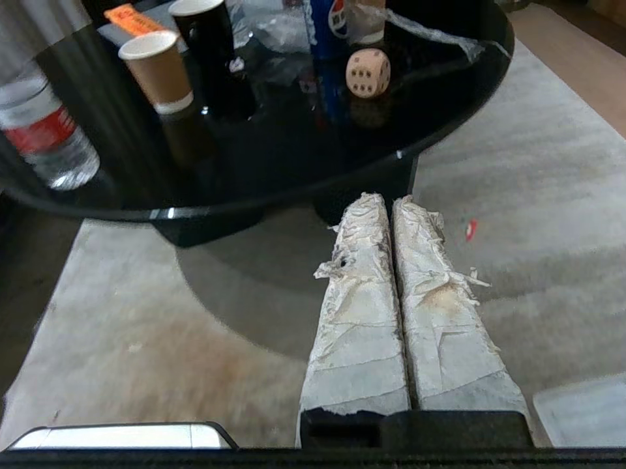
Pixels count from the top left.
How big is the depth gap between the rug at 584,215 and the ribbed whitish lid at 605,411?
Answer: 277 millimetres
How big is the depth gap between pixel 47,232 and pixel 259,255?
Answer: 211 millimetres
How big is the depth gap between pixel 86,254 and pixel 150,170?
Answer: 574 millimetres
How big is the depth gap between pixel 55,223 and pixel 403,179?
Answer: 481 millimetres
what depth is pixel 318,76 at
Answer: 677 millimetres
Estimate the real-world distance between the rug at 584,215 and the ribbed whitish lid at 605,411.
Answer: 459 millimetres
